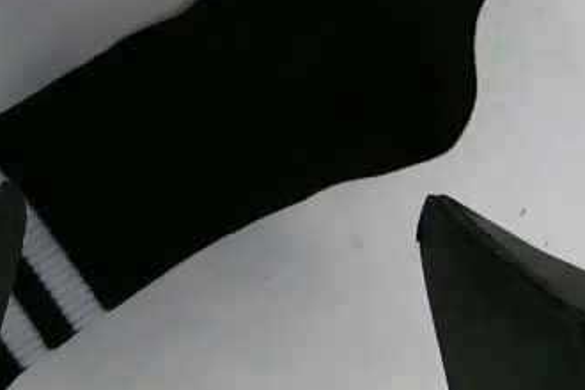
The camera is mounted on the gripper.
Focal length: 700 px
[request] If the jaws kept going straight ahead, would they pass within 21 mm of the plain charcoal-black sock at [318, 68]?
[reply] no
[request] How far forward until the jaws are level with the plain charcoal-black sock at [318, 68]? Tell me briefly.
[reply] 64 mm in the pointing direction.
